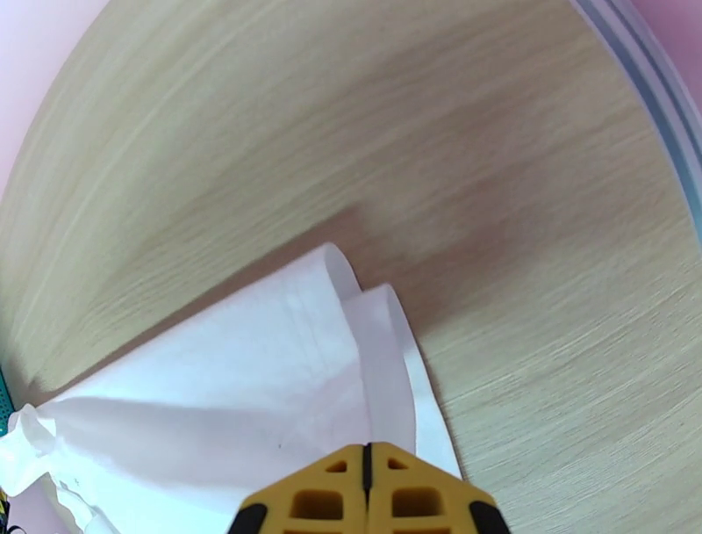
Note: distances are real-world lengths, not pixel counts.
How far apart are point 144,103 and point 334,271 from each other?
170mm

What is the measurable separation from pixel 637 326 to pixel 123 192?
0.285 metres

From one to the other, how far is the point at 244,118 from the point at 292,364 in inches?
4.66

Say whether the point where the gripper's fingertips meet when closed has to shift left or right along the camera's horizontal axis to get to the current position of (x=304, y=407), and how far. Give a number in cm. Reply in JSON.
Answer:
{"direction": "left", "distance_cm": 3.1}

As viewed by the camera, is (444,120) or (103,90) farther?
(103,90)

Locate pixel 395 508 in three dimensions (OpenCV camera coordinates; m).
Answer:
(0.006, 0.050, 0.068)

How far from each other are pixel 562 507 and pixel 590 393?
0.215 ft

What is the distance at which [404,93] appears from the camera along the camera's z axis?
0.444ft

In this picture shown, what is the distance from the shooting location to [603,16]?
0.103m

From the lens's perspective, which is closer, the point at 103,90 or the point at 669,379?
the point at 669,379

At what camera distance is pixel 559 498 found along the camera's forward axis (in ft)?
0.435

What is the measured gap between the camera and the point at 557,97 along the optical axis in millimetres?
117

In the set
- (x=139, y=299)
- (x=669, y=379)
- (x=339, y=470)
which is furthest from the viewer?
(x=139, y=299)

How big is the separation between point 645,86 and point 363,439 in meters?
0.203

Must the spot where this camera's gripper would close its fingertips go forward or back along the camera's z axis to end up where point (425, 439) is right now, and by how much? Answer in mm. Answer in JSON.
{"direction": "forward", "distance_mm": 59}

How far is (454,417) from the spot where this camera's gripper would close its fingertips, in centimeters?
6.6

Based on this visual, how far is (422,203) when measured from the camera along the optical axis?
0.139 m

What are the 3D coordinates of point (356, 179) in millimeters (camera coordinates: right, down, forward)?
(-3, -39, 146)

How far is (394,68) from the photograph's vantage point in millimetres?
135

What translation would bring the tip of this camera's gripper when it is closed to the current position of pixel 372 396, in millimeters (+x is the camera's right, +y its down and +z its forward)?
(1, 1, 58)

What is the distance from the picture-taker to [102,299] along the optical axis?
21.2cm

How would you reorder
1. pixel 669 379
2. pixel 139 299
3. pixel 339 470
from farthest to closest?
pixel 139 299
pixel 669 379
pixel 339 470

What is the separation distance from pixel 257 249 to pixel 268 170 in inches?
1.43

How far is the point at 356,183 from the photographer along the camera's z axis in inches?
5.75

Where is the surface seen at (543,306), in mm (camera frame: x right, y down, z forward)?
(68, 12, 129)

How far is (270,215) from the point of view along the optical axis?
15.9cm

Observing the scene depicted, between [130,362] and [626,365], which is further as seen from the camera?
[130,362]
